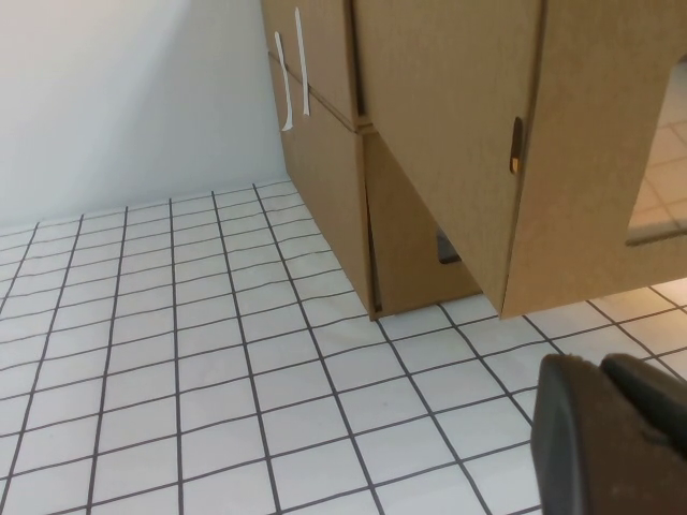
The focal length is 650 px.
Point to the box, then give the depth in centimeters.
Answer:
(451, 129), 26.0 centimeters

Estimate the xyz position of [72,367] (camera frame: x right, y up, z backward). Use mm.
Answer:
(-187, -71, -452)

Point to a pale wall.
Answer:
(130, 97)

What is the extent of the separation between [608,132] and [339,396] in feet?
0.761

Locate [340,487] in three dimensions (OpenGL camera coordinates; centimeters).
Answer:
(-0.2, -11.1, -32.4)

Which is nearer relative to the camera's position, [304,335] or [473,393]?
[473,393]

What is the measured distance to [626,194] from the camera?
22.5cm

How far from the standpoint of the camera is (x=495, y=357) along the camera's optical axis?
0.400 metres

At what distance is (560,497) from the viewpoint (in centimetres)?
10.0

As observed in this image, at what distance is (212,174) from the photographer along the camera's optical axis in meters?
0.715

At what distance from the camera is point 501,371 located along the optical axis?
0.387 metres

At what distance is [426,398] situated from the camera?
37.5 cm

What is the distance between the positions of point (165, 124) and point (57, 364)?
304 millimetres

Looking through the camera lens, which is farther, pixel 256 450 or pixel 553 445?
pixel 256 450

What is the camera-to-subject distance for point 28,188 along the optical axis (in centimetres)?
67.9

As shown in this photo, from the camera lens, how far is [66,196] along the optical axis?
2.269 ft

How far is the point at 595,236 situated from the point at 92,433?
0.303 m

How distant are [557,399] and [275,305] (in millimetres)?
400

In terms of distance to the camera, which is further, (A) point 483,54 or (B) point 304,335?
(B) point 304,335
